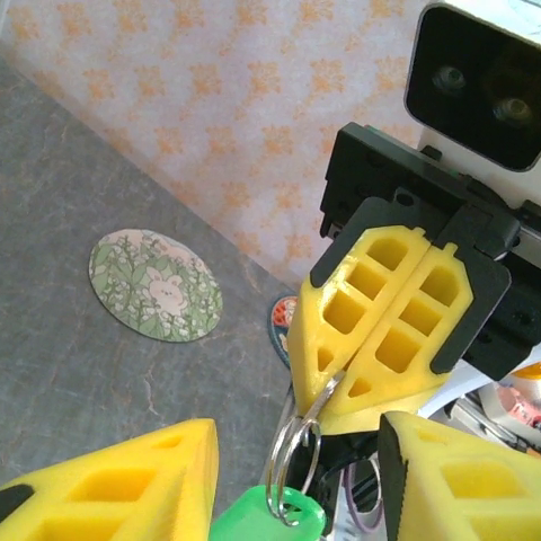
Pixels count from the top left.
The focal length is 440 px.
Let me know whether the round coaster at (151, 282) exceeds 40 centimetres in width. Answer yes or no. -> no
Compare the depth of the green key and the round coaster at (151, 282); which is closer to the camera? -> green key
